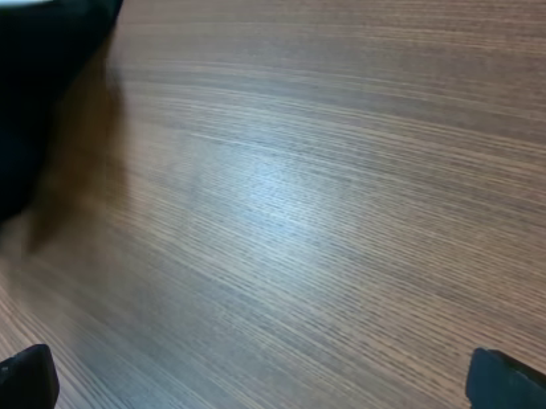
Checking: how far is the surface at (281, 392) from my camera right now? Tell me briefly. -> The estimated depth of the surface at (281, 392) from the camera is 27.6 cm.
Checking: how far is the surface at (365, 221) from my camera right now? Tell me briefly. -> The estimated depth of the surface at (365, 221) from the camera is 28.0 cm.
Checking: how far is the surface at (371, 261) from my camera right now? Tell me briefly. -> The estimated depth of the surface at (371, 261) from the camera is 27.0 cm.
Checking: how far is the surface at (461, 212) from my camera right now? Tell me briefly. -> The estimated depth of the surface at (461, 212) from the camera is 25.2 cm.
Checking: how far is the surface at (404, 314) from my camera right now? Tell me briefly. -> The estimated depth of the surface at (404, 314) from the camera is 25.1 cm.
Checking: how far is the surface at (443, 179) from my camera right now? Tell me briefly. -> The estimated depth of the surface at (443, 179) from the camera is 26.2 cm.
